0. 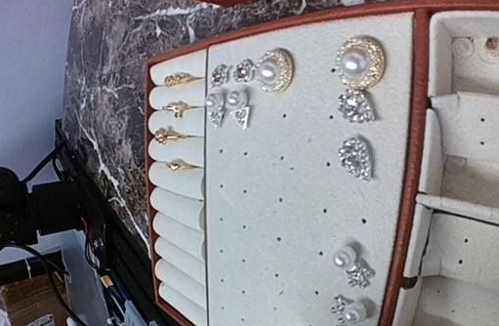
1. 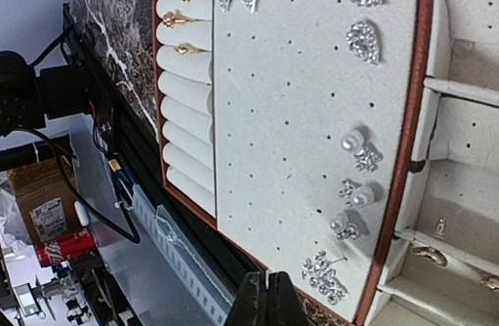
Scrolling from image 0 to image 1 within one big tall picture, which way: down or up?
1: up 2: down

2: down

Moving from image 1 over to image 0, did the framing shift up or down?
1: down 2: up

2: up

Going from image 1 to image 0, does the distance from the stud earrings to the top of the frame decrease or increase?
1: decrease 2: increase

2: increase

